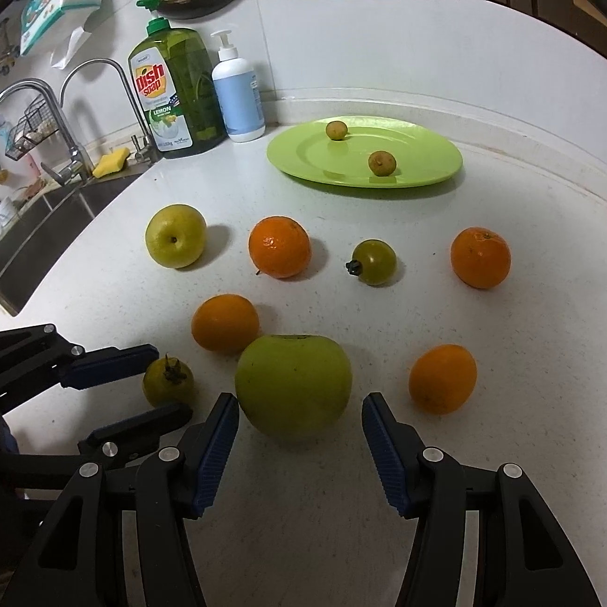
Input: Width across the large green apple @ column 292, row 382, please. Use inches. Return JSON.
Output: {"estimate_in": 1.8}
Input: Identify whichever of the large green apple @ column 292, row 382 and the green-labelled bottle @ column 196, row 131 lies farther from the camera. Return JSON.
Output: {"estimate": "green-labelled bottle"}
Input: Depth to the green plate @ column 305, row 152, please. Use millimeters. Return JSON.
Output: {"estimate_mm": 291}
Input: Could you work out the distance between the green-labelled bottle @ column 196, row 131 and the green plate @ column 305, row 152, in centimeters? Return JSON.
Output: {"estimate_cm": 18.1}
